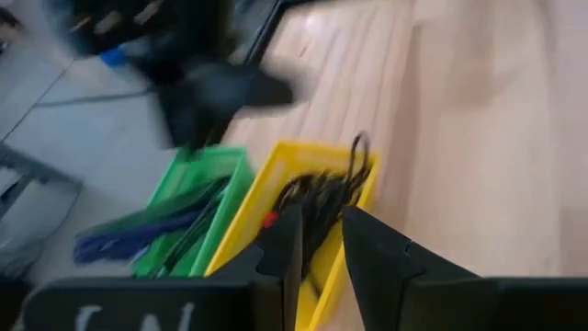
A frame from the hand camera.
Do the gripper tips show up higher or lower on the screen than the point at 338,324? Higher.
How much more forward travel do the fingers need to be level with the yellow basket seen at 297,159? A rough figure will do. 20 cm.
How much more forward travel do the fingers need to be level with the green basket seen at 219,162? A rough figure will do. 26 cm.
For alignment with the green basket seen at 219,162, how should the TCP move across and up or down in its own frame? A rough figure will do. Left: 11 cm, then down: 7 cm.
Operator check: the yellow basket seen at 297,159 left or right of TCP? Left.
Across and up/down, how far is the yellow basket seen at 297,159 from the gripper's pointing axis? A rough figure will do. Left: 1 cm, then down: 4 cm.
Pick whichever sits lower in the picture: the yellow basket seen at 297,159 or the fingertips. The fingertips.
